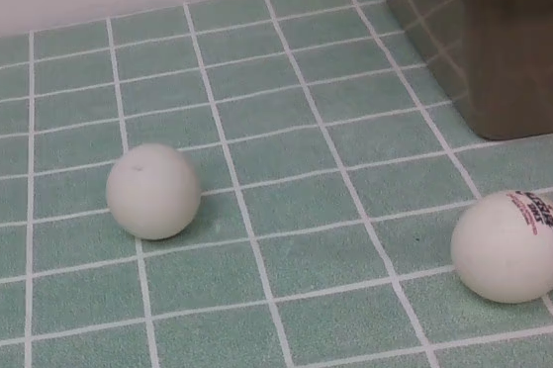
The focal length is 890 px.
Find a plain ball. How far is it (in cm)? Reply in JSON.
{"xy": [152, 191], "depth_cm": 36.5}
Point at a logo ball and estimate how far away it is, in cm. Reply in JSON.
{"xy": [512, 245], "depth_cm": 30.8}
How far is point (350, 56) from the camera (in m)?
0.482
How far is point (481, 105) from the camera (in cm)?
38.9
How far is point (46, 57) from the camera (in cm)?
53.2
